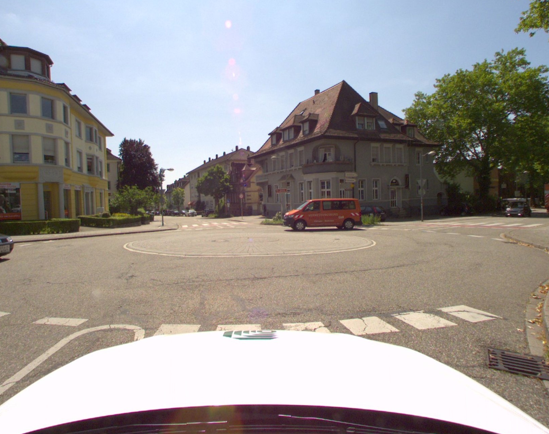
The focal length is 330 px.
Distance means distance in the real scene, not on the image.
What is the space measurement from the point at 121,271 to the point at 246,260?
300cm

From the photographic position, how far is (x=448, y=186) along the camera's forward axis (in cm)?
4392

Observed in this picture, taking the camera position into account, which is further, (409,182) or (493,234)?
(409,182)

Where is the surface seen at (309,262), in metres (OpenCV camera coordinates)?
(0.83, 1.10, 8.24)

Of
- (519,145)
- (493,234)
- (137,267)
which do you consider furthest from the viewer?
(519,145)

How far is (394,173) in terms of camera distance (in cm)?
3717

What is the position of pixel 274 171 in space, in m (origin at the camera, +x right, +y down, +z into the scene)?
(-0.21, -5.67, 41.21)

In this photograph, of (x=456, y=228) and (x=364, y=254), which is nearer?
(x=364, y=254)

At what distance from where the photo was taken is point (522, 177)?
6714 cm

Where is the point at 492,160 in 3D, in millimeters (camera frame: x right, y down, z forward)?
(27915, -7303, 44982)

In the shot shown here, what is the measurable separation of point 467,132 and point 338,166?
17.8 m

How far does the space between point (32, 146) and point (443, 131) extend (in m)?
44.7

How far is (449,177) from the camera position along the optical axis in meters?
52.2

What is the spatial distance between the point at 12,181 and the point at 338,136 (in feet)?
90.9

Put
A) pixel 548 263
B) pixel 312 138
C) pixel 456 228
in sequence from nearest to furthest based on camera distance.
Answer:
pixel 548 263
pixel 456 228
pixel 312 138

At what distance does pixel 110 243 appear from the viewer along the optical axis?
13406mm

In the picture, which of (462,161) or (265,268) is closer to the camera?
(265,268)

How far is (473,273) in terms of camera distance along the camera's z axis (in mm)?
7265

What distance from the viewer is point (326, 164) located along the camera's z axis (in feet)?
107

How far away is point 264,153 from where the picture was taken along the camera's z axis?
138 feet

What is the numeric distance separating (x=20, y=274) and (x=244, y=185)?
154ft

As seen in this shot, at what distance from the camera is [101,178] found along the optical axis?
1539 inches

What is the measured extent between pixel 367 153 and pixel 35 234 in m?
30.1
